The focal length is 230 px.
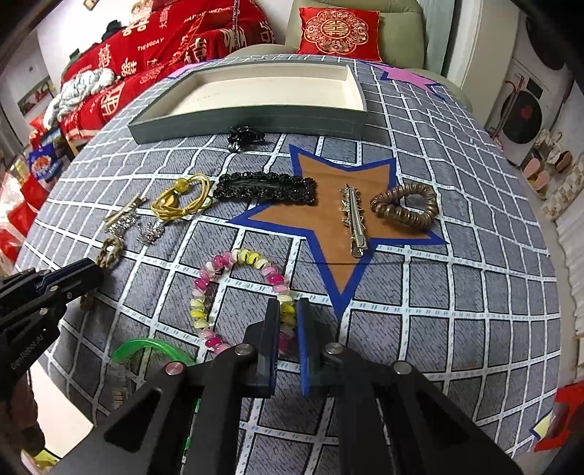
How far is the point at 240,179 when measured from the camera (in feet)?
0.577

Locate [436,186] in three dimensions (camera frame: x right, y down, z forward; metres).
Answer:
(0.146, -0.061, 0.176)

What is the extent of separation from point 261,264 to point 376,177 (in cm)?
12.5

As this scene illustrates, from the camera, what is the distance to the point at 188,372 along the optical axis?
0.062 m

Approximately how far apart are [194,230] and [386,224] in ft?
0.475

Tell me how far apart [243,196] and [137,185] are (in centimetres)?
12.9

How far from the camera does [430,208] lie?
15.2 centimetres

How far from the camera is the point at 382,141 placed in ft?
0.682

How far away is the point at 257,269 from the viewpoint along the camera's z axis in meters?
0.144

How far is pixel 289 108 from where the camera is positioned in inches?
7.33

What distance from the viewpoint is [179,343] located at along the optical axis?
121 mm

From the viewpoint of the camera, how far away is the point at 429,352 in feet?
0.362

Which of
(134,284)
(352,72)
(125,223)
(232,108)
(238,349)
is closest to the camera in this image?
(238,349)

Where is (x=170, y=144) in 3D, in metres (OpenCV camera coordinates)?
(-0.138, -0.125, 0.221)

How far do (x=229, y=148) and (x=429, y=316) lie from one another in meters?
0.222

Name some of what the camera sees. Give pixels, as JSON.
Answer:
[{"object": "bead bracelet", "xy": [234, 289]}, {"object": "green bangle", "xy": [146, 349]}]

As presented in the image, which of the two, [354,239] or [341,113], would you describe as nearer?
[354,239]

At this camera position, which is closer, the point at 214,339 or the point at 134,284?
the point at 214,339
